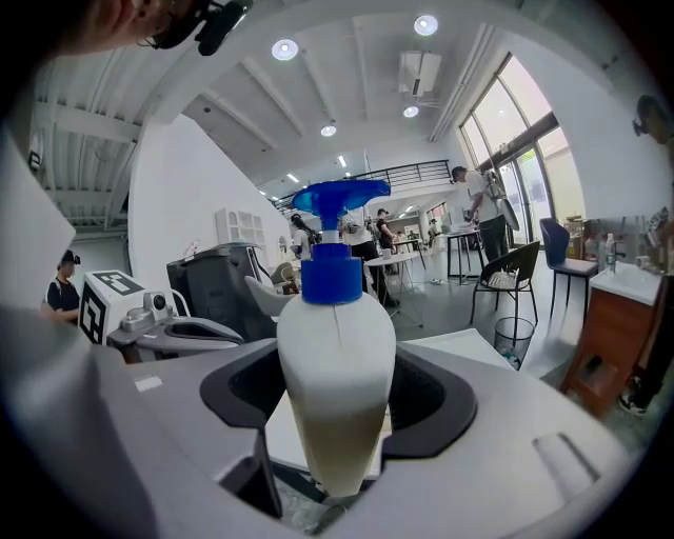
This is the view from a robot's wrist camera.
> Is the bottle at 337,359 or pixel 332,148 the nearer one?
bottle at 337,359
> Give the depth of pixel 431,179 relative to the camera. I need it in meters. Just the number.
5.0
